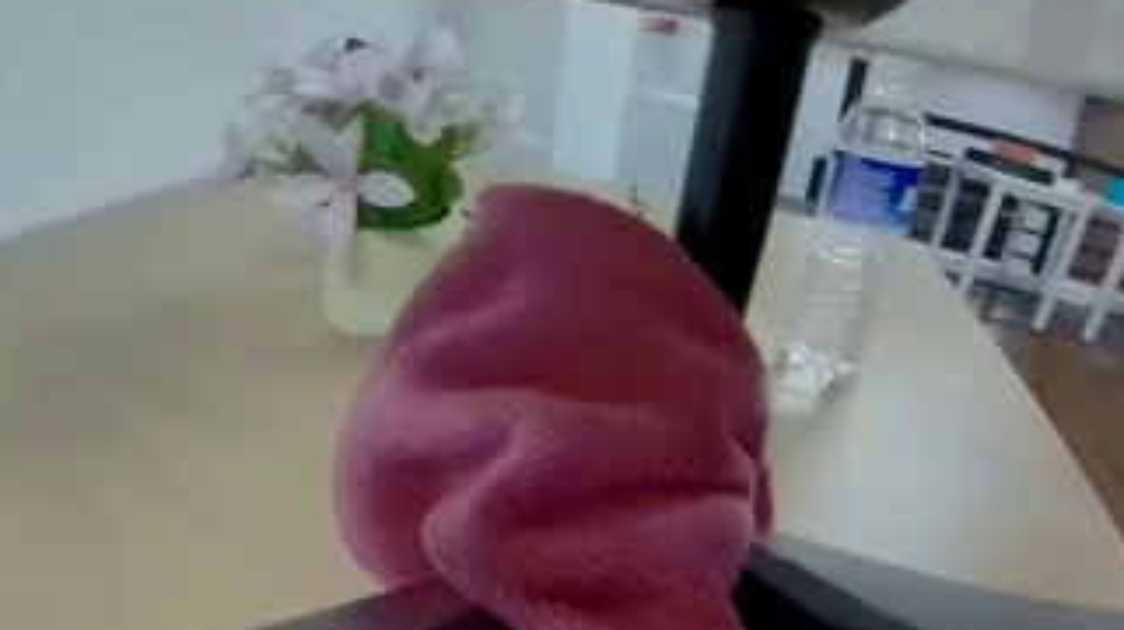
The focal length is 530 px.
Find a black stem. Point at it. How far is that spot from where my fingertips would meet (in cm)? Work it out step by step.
Where the fingertips would meet: pixel (679, 521), depth ≈ 11.0 cm
Black stem: pixel (744, 152), depth ≈ 8.1 cm
Forward = object depth - fingertip depth = 8.1 - 11.0 = -2.9 cm
Right of the fingertips ≈ 0.8 cm
Down from the fingertips ≈ -7.3 cm
Total distance = sqrt(forward^2 + right^2 + down^2) = sqrt((-2.9)^2 + 0.8^2 + (-7.3)^2) = 7.9 cm
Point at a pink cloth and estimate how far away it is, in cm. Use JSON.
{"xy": [565, 481], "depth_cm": 6.7}
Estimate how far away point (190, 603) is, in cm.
14.1
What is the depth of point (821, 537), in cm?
22.9
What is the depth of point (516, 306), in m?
0.079
